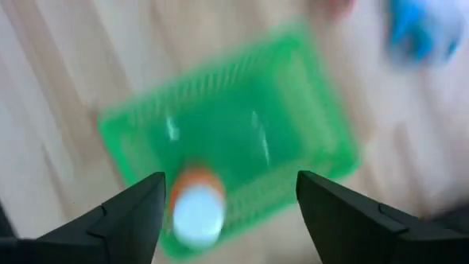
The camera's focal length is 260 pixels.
Straight-line range from the fingertips to the orange-capped bottle located at column 197, row 208: 0.038 m.
